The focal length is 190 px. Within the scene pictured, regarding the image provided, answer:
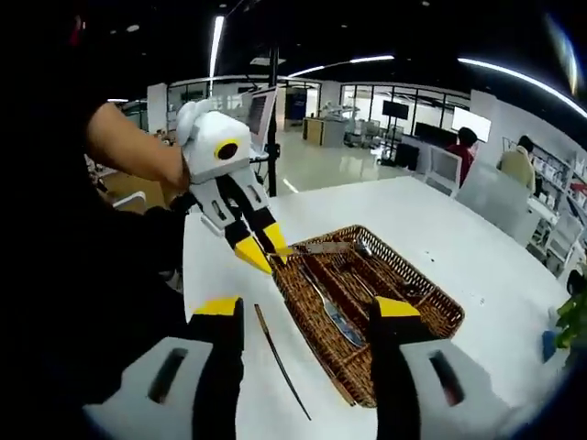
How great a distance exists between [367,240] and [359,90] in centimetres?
697.0

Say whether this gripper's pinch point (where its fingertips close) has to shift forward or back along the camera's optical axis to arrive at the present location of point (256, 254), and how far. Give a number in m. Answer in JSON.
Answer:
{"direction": "forward", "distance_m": 0.068}

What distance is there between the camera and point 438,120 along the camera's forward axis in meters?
4.497

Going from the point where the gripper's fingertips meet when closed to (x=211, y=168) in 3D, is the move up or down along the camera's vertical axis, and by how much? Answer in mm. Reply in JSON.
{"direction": "up", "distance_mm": 103}

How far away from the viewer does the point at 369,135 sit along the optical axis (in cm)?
577.4

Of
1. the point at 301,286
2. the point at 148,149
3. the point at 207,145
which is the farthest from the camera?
the point at 301,286

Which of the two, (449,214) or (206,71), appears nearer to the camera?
(449,214)

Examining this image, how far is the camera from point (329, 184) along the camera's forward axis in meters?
3.084

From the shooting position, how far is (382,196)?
2.547ft

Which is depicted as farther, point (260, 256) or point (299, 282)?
point (299, 282)

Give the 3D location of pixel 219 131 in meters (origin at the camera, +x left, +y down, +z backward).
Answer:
(0.081, -0.078, -0.160)

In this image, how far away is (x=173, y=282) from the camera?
27.44 inches

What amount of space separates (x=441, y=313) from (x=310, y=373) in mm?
288

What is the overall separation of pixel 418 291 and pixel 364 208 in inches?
15.23

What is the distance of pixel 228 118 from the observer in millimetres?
170

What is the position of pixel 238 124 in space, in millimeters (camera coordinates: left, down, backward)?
(67, -90, -173)

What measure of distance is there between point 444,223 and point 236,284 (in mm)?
741

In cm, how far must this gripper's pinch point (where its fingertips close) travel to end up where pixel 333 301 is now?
24.6

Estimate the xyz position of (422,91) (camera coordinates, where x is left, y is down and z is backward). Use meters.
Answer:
(-3.795, -3.964, -4.486)

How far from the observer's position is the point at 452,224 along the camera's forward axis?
2.009ft

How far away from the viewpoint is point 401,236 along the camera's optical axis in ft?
1.772

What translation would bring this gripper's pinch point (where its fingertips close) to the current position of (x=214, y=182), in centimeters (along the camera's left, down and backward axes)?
(11.6, -9.0, -7.6)

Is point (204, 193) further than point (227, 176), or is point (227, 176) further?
point (227, 176)

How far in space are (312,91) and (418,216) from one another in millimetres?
6974

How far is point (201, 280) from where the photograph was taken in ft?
1.194

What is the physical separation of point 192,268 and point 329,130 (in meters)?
5.302

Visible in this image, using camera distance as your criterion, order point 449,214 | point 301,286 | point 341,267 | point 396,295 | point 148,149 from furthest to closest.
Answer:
1. point 449,214
2. point 341,267
3. point 301,286
4. point 396,295
5. point 148,149
